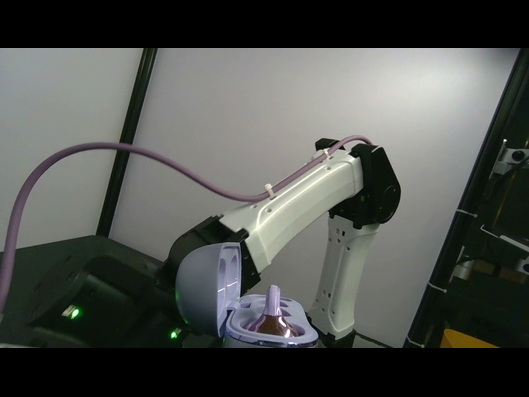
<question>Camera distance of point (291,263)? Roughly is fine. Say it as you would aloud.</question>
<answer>Seven hundred eighty-five millimetres.</answer>
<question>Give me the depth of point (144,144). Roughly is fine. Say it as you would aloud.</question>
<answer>Eight hundred seventy-four millimetres.</answer>
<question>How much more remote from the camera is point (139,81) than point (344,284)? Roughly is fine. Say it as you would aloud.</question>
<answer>Four hundred fifty-one millimetres.</answer>
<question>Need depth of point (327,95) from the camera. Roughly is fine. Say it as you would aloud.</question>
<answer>Seven hundred forty-five millimetres.</answer>
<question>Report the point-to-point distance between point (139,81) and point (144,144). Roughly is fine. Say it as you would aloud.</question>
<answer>One hundred ninety-five millimetres.</answer>
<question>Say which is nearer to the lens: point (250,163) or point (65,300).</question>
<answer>Point (65,300).</answer>
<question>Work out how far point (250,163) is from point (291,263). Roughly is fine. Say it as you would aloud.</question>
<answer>Three hundred sixteen millimetres.</answer>
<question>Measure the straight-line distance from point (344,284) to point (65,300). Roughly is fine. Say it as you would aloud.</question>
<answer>Three hundred forty-one millimetres.</answer>
